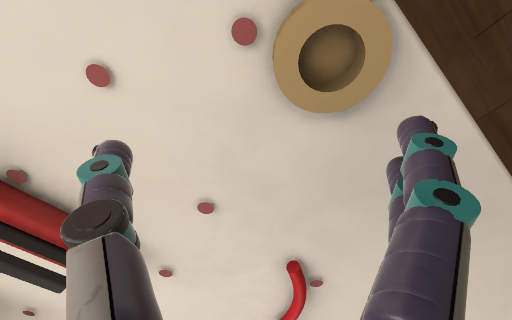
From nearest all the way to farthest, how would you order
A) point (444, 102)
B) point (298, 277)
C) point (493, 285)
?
1. point (444, 102)
2. point (298, 277)
3. point (493, 285)

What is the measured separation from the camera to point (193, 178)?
9.44 inches

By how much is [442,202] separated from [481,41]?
1074mm

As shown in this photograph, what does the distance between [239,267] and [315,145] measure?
185 mm

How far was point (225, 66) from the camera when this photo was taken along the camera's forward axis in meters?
0.18

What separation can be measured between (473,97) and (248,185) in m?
1.06

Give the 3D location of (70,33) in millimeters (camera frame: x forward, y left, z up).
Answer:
(171, 118, 80)

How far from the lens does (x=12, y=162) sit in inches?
9.18

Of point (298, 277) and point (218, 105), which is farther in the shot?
point (298, 277)

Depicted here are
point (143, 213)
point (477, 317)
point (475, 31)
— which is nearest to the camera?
point (143, 213)

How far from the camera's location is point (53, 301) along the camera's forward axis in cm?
37.6

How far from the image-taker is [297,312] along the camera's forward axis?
1.140ft

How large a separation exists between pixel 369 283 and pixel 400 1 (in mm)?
801

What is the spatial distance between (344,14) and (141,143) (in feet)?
0.56

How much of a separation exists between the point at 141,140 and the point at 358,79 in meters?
0.17

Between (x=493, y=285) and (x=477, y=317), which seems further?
(x=477, y=317)

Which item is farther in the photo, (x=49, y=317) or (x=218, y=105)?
(x=49, y=317)

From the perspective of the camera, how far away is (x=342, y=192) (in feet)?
0.81

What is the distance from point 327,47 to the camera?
0.17 metres

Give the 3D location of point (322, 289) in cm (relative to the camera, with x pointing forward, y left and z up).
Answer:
(34.4, -8.5, -16.5)

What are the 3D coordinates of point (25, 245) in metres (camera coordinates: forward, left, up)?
(0.249, 0.213, -0.079)

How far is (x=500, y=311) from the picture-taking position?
0.37 m

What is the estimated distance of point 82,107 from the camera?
0.661 feet
